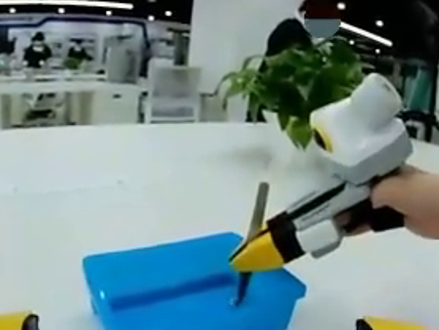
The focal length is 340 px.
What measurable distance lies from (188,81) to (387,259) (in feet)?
9.253

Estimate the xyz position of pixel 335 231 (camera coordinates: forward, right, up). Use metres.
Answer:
(0.245, 0.090, -0.051)

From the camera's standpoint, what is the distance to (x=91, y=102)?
2720 mm

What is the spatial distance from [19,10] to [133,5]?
1.893 metres

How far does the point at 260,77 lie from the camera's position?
80.1cm

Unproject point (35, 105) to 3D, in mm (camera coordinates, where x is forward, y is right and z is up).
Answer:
(3938, -2453, 792)

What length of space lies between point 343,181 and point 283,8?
348.5cm

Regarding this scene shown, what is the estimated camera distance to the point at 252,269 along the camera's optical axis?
0.277 m

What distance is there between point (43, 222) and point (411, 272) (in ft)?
1.708

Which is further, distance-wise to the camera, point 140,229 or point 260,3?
point 260,3

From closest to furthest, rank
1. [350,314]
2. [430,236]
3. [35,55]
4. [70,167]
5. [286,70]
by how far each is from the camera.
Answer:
[430,236] < [350,314] < [70,167] < [286,70] < [35,55]

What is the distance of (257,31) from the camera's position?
10.573ft

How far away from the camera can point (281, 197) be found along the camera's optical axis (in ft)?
2.052

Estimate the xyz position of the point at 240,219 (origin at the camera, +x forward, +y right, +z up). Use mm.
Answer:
(520, 33, -86)

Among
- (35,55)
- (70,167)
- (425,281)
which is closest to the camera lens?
(425,281)

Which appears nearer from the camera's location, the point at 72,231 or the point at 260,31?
the point at 72,231

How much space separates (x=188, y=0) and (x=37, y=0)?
2.441 m

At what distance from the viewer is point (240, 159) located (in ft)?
2.840

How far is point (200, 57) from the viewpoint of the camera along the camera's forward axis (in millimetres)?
3721

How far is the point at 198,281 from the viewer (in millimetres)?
342

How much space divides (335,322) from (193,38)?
12.911ft

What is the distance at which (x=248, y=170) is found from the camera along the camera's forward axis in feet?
2.548

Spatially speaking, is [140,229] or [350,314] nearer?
[350,314]
